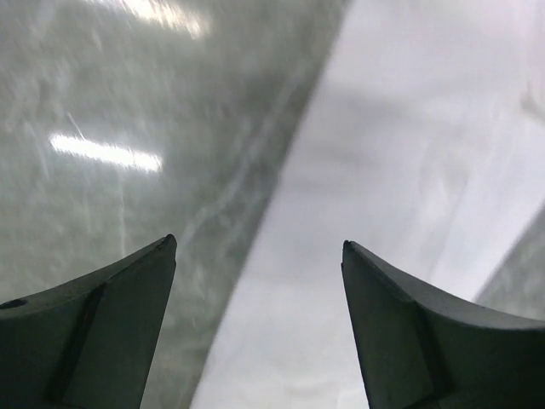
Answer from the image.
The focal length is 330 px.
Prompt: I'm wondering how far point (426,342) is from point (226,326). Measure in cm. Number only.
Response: 25.1

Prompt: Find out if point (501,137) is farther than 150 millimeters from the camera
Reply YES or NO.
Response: YES

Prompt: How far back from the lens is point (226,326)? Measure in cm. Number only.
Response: 29.6

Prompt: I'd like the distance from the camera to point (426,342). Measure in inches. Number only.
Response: 2.7

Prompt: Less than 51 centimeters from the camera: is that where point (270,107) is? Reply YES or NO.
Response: YES

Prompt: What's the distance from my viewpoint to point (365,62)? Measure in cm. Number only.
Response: 22.5

